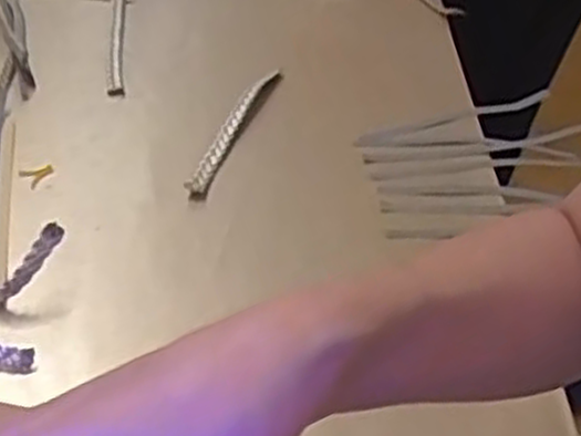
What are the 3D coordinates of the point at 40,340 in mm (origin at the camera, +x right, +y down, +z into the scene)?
(-138, 67, 477)

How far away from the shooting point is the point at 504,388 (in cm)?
35.5

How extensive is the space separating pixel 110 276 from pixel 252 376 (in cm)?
31.5

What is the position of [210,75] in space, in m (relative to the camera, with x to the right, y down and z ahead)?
(-0.066, -0.117, 0.728)

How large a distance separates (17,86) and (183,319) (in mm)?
267

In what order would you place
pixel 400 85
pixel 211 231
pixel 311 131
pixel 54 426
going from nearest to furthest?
pixel 54 426 → pixel 211 231 → pixel 311 131 → pixel 400 85

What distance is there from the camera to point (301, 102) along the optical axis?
724 mm

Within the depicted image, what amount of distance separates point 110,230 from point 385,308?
1.041ft

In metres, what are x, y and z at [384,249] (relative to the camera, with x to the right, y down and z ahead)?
(0.061, 0.021, 0.577)

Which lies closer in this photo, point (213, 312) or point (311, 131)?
point (213, 312)

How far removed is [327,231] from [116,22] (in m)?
0.310

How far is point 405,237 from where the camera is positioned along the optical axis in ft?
1.936

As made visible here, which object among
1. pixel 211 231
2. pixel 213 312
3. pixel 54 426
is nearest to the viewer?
pixel 54 426

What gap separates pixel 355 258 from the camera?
1.865ft

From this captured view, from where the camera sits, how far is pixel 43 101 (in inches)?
26.01

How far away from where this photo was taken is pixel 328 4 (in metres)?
0.857

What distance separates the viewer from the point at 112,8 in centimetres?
78.9

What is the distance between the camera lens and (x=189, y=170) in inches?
24.22

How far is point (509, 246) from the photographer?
351 mm

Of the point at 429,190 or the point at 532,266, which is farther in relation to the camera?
the point at 429,190

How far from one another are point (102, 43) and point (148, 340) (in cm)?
33.7

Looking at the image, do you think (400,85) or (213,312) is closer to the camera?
(213,312)

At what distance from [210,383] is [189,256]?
32.7cm
